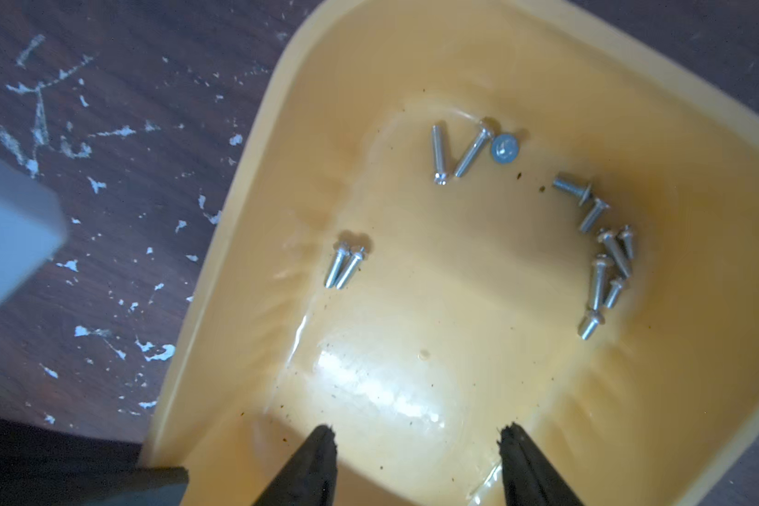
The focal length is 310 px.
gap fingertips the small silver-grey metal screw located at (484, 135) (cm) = 12
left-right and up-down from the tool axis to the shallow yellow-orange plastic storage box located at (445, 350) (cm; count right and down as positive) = [2, 2]
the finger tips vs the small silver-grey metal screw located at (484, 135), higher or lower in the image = lower
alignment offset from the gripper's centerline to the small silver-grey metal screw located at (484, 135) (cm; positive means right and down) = [3, -8]
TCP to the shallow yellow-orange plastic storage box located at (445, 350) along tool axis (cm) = 7
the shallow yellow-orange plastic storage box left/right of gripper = right
